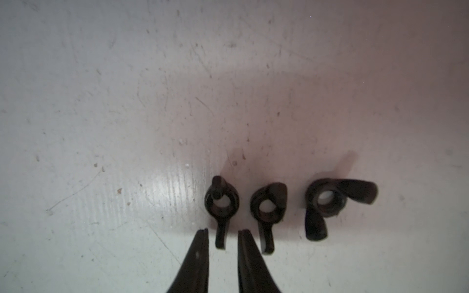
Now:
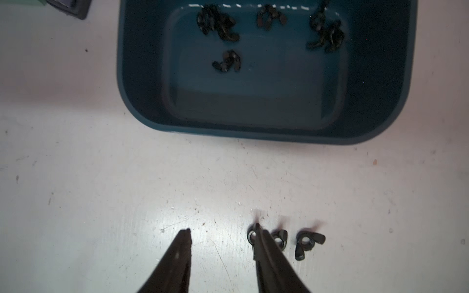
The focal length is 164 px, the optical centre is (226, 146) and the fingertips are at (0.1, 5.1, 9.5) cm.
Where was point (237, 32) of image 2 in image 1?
out of view
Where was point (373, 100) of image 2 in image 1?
out of view
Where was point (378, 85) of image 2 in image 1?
out of view
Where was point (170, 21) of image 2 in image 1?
out of view
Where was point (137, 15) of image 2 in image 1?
out of view
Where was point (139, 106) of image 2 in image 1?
out of view
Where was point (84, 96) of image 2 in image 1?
out of view
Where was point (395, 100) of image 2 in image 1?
out of view
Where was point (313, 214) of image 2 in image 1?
[343, 143]
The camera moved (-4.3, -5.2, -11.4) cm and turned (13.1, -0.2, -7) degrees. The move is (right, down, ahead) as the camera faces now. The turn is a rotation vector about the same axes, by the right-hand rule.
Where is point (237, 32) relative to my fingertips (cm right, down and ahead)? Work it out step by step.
Match in image 1: out of view, so can't triangulate
Estimated depth ≈ 20.5 cm
Right of the camera ≈ 1.3 cm
Down from the camera ≈ -13.3 cm
From the fingertips = (right, down, depth) − fingertips = (1.3, -13.3, 20.5) − (0.1, 5.1, 9.5) = (1.2, -18.4, 11.0) cm
Between the fingers? no
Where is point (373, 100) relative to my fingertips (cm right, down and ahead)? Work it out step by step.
Match in image 1: out of view, so can't triangulate
Estimated depth ≈ 15.6 cm
Right of the camera ≈ 14.0 cm
Down from the camera ≈ -4.1 cm
From the fingertips = (right, down, depth) − fingertips = (14.0, -4.1, 15.6) − (0.1, 5.1, 9.5) = (13.9, -9.2, 6.1) cm
Between the fingers? no
